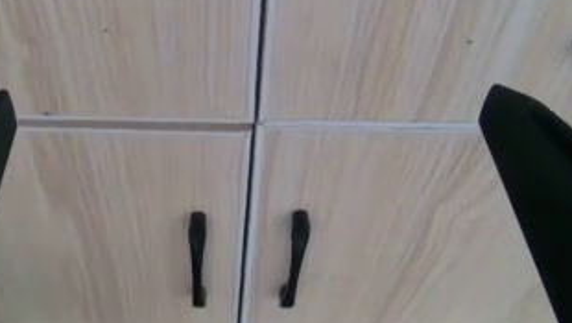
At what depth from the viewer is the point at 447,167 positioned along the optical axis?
1.352 ft

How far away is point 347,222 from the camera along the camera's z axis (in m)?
0.46

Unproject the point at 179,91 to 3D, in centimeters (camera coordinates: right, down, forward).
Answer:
(-5.8, -3.7, 31.8)

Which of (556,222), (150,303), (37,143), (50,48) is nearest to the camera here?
(556,222)

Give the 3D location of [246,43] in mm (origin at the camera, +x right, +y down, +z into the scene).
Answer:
(-21, -58, 294)

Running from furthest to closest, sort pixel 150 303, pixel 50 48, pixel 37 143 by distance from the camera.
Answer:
pixel 150 303 > pixel 37 143 > pixel 50 48

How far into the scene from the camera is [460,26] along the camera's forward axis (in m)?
0.31

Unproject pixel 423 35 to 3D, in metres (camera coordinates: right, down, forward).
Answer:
(0.066, -0.062, 0.307)

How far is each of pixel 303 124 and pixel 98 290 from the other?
0.29 m

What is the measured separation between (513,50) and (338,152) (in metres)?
0.12

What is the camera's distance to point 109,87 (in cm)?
30.9

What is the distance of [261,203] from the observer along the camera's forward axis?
16.73 inches

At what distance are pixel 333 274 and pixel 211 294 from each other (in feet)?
0.36

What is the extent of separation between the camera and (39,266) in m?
0.48

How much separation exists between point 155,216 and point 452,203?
21.4 cm

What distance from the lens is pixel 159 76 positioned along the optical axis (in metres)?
0.31

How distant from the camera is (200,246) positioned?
1.477ft

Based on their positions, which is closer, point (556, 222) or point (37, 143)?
point (556, 222)

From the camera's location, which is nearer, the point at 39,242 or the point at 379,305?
the point at 39,242

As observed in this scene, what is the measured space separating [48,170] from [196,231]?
0.390 feet

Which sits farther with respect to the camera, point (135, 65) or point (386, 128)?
point (386, 128)

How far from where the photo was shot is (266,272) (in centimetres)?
51.4

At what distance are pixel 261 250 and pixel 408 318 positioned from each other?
21.1cm
